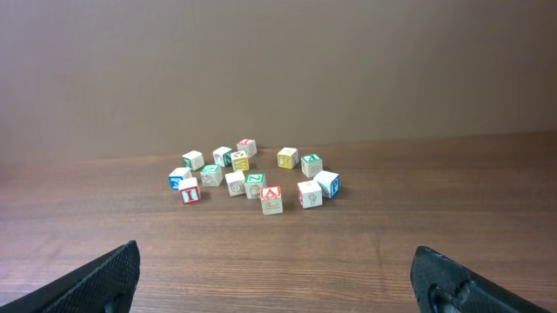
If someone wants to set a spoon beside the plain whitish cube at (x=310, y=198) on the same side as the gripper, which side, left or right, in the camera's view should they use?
left

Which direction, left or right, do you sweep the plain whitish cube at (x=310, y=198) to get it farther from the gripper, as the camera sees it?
right

